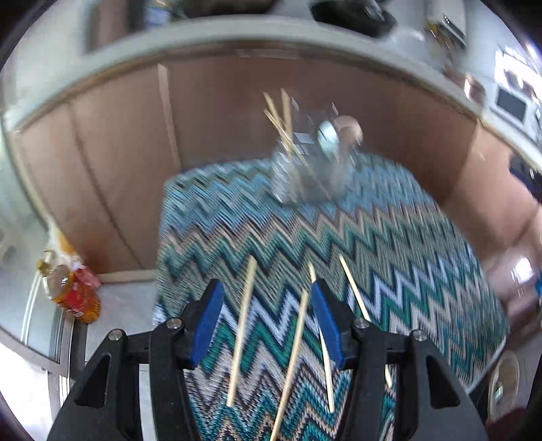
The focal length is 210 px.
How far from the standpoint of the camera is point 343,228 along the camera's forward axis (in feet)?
1.063

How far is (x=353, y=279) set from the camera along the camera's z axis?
25.7 cm

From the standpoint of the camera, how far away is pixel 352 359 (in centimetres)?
6.0

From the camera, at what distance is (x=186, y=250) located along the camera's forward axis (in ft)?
0.911

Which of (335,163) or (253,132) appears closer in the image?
(335,163)

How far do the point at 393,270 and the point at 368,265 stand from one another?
43 mm

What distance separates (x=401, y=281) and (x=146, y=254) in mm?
691

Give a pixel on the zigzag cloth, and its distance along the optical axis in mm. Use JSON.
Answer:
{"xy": [390, 237], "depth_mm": 314}

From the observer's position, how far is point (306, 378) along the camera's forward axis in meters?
0.170

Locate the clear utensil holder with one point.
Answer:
(305, 170)

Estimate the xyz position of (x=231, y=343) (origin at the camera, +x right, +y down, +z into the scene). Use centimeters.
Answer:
(-3.9, 12.2, 19.6)

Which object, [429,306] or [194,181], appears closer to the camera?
[429,306]

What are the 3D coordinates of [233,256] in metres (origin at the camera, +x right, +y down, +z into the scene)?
(-0.047, 0.038, 0.276)

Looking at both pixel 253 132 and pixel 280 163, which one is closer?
pixel 280 163

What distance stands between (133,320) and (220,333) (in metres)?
0.648

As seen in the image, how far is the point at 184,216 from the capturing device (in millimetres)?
323

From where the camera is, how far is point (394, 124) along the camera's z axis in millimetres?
451

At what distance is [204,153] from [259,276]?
0.311 meters

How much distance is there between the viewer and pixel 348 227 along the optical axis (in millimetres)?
326
